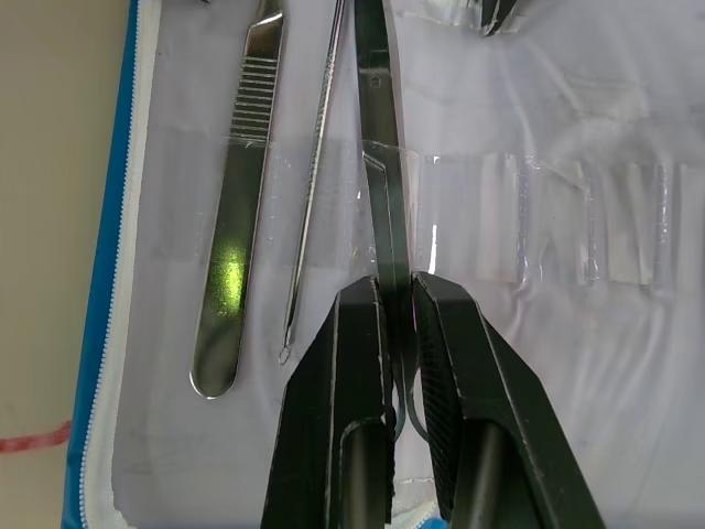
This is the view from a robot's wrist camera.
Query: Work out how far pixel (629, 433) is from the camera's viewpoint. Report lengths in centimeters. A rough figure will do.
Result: I'd say 13 cm.
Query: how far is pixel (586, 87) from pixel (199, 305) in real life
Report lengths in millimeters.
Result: Just about 133 mm.
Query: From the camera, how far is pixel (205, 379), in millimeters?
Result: About 120 mm.
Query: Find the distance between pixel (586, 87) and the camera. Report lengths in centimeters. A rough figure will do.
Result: Depth: 13 cm.
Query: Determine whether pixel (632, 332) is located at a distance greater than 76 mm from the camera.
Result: Yes
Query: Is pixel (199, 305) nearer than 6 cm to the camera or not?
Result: No
